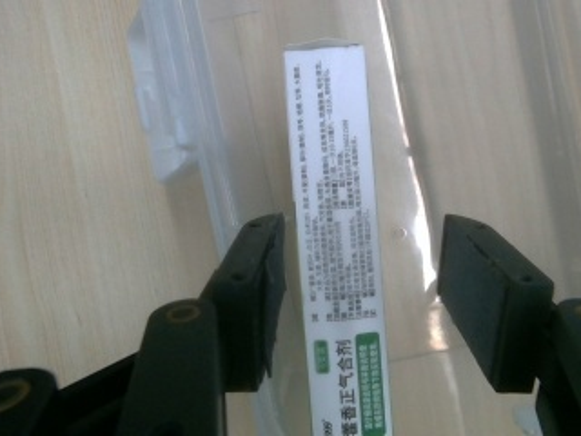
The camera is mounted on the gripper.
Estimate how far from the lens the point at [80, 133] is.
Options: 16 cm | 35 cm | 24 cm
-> 24 cm
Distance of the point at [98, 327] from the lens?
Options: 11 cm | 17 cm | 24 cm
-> 24 cm
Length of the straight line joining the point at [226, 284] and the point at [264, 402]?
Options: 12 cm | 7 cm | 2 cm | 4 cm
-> 7 cm
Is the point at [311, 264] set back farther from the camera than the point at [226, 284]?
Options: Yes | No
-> Yes
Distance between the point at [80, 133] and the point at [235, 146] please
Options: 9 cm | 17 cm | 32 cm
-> 9 cm
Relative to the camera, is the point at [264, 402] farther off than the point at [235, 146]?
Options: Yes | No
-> No
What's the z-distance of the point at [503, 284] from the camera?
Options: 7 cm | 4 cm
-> 7 cm
